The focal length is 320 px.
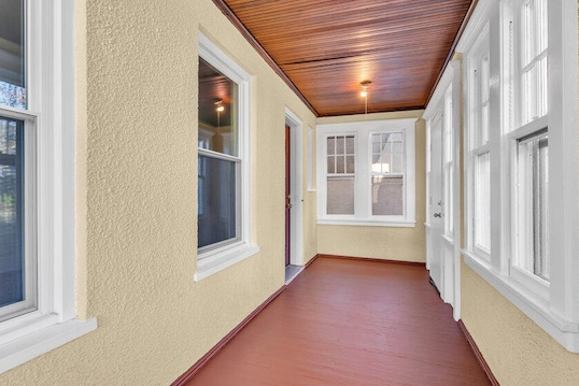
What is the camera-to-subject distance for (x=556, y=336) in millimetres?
1324

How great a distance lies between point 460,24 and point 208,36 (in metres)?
2.05

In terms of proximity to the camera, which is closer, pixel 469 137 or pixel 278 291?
pixel 469 137

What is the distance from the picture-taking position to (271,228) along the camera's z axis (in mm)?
3401

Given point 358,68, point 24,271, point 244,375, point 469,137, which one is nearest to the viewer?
point 24,271

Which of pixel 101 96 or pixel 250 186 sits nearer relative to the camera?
pixel 101 96

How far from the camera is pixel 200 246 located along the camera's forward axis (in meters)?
2.32

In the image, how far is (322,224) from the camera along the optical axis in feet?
18.7

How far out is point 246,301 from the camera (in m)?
2.82

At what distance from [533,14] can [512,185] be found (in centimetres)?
90

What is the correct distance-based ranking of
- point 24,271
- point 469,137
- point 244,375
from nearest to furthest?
point 24,271 < point 244,375 < point 469,137

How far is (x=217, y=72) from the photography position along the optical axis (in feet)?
8.26

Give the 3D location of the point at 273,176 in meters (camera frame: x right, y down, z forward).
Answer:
(-0.18, -0.17, 3.44)

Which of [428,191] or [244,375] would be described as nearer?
[244,375]

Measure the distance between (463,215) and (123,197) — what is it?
2634 millimetres

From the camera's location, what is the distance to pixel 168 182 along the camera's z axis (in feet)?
5.81

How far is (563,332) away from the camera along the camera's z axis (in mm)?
1276

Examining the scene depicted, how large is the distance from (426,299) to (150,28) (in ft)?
11.9

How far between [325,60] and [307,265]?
3003 mm

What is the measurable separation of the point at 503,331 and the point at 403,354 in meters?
0.72

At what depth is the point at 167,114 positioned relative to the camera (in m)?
1.76

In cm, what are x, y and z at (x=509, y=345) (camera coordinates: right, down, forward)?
(119, 83, 187)

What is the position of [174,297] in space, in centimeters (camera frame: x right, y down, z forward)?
(-67, 60, 183)
